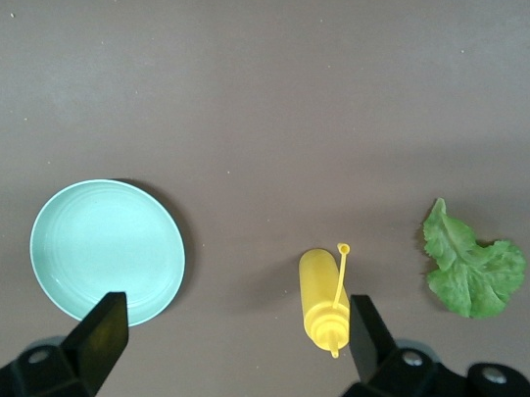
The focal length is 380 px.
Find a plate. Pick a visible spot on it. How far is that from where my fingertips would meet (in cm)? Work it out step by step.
Where the fingertips would meet: at (241, 303), depth ≈ 16.4 cm
Plate: at (104, 237), depth ≈ 49.2 cm
Ahead = object depth − fingertip depth = 49.2 − 16.4 = 32.8 cm
Right of the fingertips ≈ -20.1 cm
Down from the fingertips ≈ 3.5 cm
Straight-line distance = √(ahead² + right² + down²) = √(32.8² + (-20.1)² + 3.5²) = 38.6 cm
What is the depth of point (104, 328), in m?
0.128
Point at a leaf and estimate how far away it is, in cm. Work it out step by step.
Position in the image: (474, 280)
Edge pixels: (426, 242), (509, 294)
Size in pixels = √((509 − 426)² + (294 − 242)²) = 98 px
Physical size ≈ 12.9 cm
Depth = focal length × physical size / size in pixels = 380 × 12.9 / 98 = 50.0 cm
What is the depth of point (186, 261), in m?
0.499
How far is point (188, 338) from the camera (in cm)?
51.8
